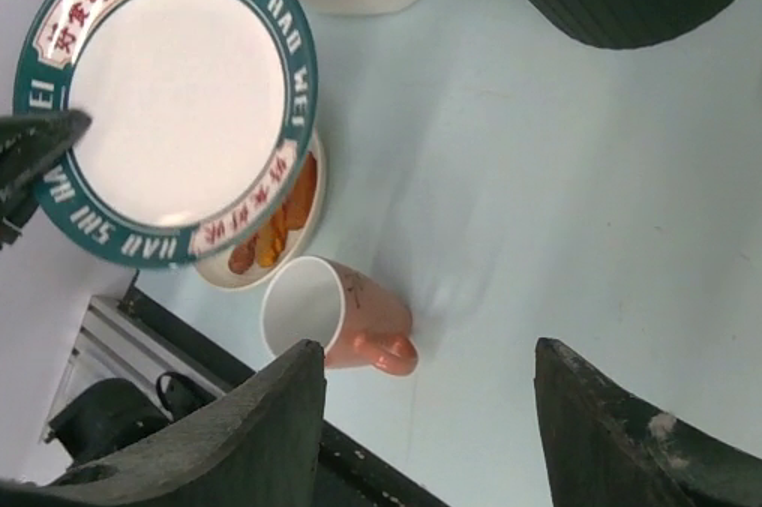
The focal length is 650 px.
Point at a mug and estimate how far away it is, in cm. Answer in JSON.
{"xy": [326, 305], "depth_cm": 51.8}
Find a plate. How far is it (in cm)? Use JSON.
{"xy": [167, 42], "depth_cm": 38.5}
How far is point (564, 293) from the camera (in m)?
0.463
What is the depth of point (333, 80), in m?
0.633
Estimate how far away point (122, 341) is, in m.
0.751
